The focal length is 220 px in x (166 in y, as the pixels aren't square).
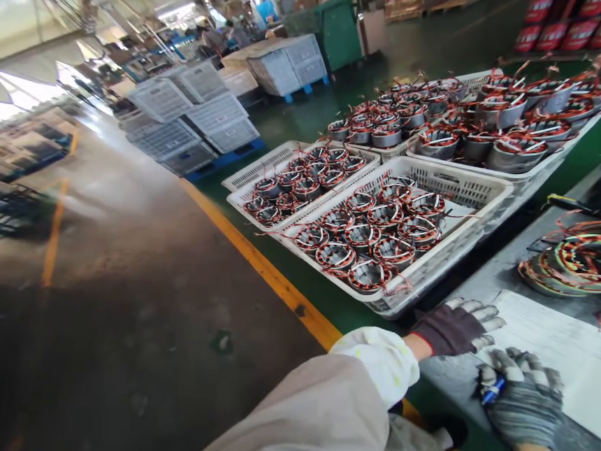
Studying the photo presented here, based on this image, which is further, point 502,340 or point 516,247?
point 516,247

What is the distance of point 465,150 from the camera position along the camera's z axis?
29.09 inches

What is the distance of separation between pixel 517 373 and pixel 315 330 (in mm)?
1001

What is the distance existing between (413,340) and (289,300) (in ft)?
3.441

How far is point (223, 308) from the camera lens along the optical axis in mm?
1493

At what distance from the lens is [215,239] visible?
209.1 cm

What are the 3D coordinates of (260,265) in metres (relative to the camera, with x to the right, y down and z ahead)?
(-0.277, 0.386, 1.641)

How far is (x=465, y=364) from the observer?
374 millimetres

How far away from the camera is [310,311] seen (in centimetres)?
125.8

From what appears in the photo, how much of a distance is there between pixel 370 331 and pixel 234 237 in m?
1.625

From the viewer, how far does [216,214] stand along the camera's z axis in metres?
2.122

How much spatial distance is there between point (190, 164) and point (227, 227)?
1.291m

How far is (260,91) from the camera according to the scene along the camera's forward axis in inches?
145.12

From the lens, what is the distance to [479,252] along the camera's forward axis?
1048 mm

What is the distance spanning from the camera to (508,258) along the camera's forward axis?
18.97 inches

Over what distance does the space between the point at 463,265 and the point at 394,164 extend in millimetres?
784

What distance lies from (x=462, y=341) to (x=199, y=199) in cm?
250.7

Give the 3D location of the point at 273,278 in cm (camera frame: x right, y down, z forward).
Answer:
(-17.2, 47.3, 149.9)

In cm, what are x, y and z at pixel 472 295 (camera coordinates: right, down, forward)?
(41.0, 22.3, 46.4)
